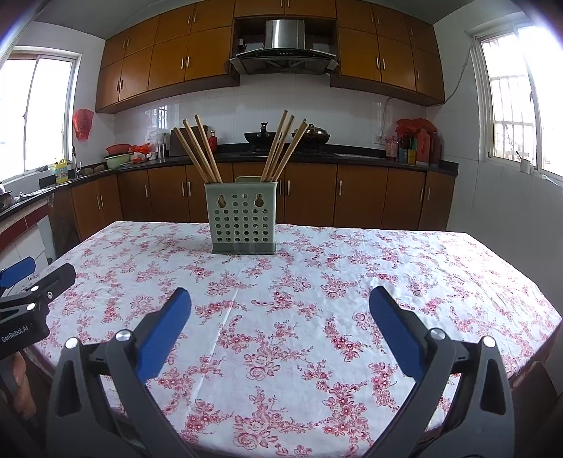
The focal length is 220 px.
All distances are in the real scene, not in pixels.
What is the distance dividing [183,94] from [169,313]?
2.432 metres

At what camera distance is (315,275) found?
1.185 ft

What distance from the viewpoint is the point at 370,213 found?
1.609 metres

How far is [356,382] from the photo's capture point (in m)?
0.172

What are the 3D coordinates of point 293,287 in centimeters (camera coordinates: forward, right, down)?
(33.0, 2.1, 8.9)

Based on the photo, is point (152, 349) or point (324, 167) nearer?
point (152, 349)

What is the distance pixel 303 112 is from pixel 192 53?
47.79 inches

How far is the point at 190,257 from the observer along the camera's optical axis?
406mm

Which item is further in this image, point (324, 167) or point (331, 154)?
point (331, 154)

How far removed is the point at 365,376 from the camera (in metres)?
0.177

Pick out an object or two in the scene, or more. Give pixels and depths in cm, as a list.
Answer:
- pale green perforated utensil holder (243, 218): 40.1 cm

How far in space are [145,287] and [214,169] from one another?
0.768 feet

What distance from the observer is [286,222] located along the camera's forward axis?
65.28 inches

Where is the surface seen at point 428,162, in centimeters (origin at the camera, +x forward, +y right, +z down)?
(159.3, 137.1, -62.7)

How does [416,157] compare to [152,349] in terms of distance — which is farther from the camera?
[416,157]

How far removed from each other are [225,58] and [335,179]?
1.383 metres

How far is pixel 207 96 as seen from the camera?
179.6cm

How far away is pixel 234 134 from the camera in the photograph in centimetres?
193.8
